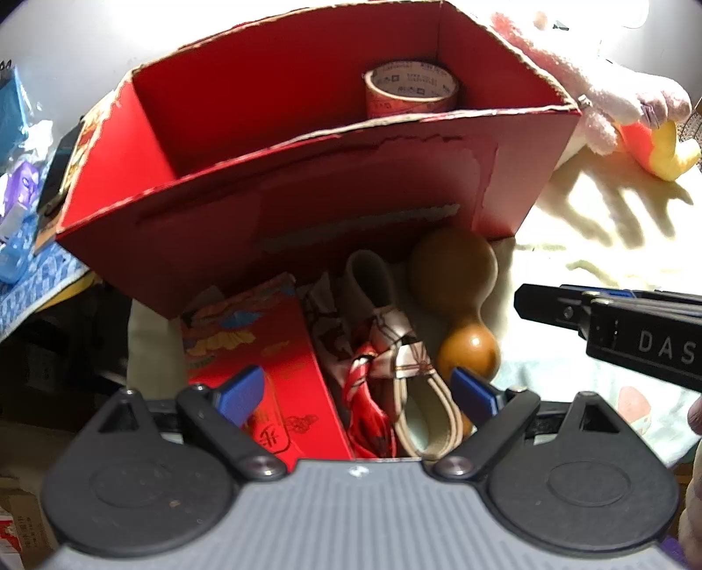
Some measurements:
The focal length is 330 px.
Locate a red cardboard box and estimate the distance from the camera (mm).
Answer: (306, 210), 162 mm
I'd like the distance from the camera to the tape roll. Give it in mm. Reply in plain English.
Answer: The camera is separated from the tape roll by 297 mm.
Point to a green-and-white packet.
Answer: I can't answer that: there isn't a green-and-white packet in the photo.
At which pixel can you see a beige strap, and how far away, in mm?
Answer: (386, 350), 174 mm
